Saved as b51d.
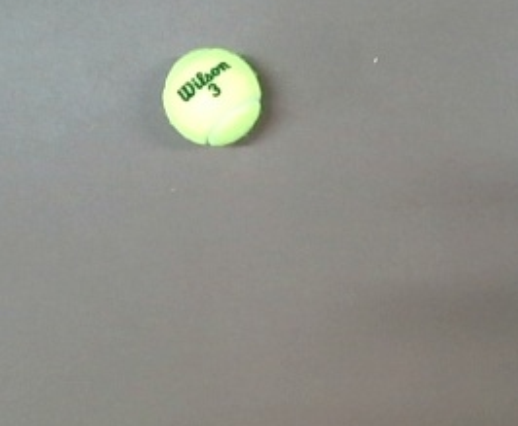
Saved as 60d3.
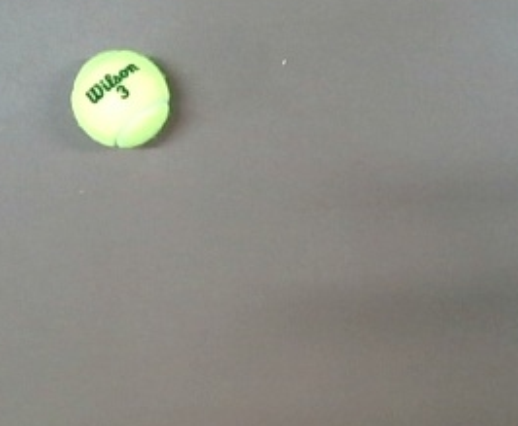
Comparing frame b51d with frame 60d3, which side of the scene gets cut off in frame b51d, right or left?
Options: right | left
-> right
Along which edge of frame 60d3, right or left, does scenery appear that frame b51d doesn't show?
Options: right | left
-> right
